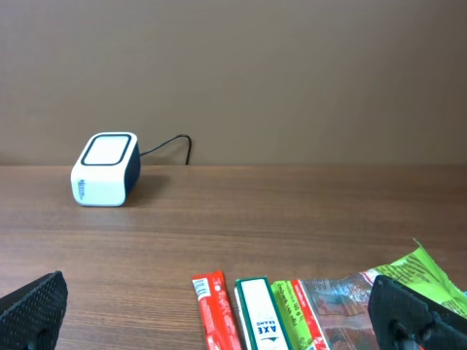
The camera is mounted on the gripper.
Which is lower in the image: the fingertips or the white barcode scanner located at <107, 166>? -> the fingertips
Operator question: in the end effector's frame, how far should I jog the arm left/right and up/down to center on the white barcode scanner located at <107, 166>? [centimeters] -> 17.7 centimeters to the left, then 12.4 centimeters down
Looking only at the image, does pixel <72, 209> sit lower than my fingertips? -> no
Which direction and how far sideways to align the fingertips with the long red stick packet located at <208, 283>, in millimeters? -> 11 millimeters to the left
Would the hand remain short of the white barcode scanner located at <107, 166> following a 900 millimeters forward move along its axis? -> no
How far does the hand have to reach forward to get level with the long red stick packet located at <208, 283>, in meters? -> 0.188 meters
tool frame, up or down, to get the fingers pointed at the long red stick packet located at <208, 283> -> down
